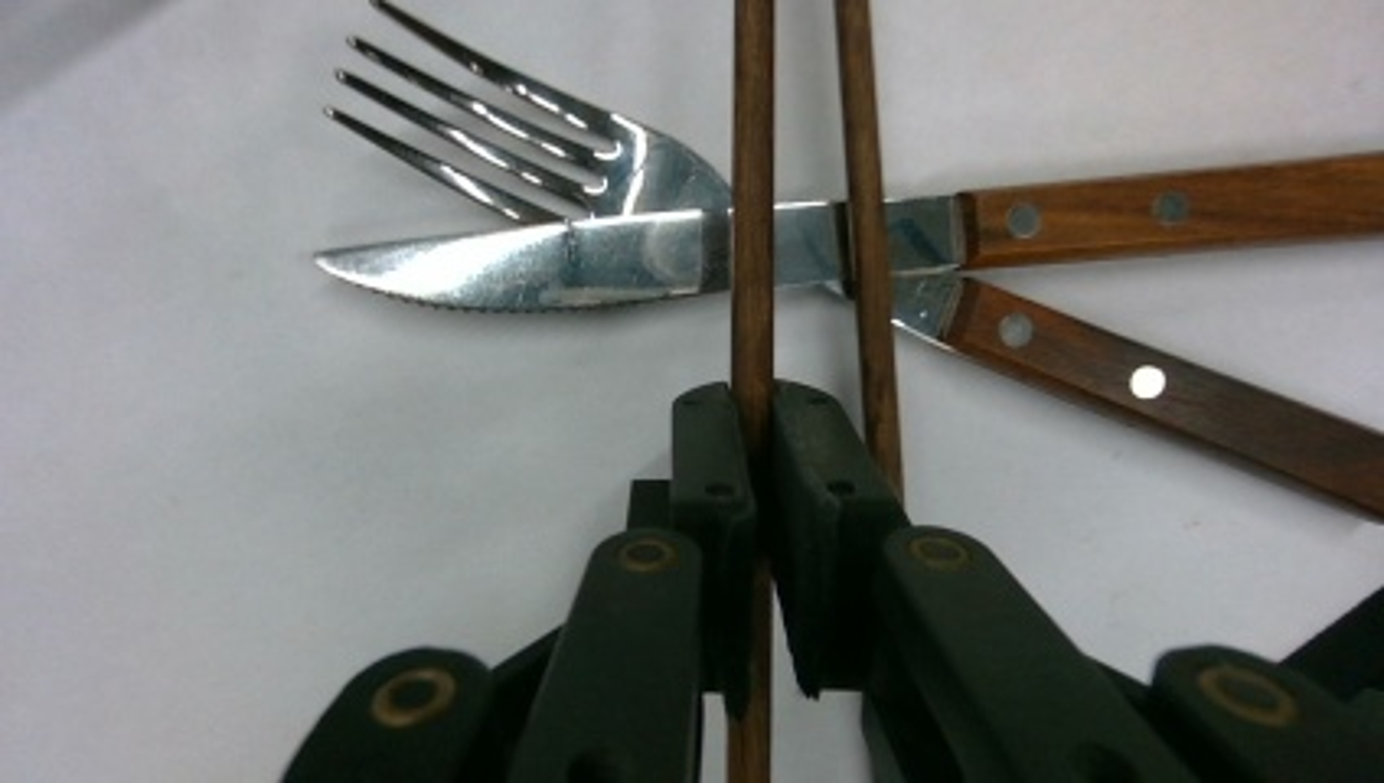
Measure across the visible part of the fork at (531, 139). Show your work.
True span ≈ 2.3 cm
Edge pixels: (498, 209), (556, 88)
Apparent span = √((556 - 498)² + (209 - 88)²) = 134 px
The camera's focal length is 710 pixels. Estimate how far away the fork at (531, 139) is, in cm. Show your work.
Distance from the camera = focal length · true span / apparent span = 710 · 2.3 / 134 = 12.2 cm
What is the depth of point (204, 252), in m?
0.120
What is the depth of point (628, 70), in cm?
12.5
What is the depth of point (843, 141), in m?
0.125
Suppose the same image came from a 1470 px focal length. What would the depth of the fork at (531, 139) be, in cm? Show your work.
Distance from the camera = focal length · true span / apparent span = 1470 · 2.3 / 134 = 25.2 cm
